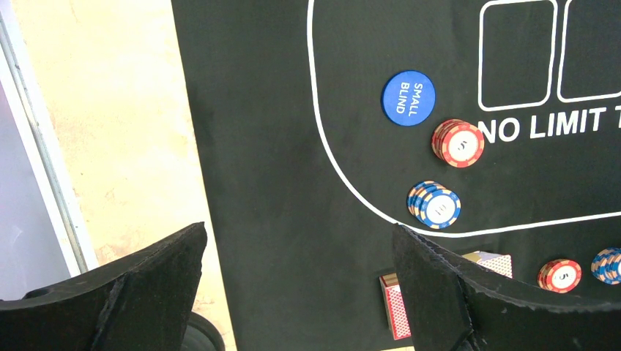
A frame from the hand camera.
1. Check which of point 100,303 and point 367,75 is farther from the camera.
Point 367,75.
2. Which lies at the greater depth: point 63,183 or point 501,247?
Point 501,247.
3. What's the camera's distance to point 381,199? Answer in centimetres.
30.7 centimeters.
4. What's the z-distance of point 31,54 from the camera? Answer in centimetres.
25.1 centimeters.
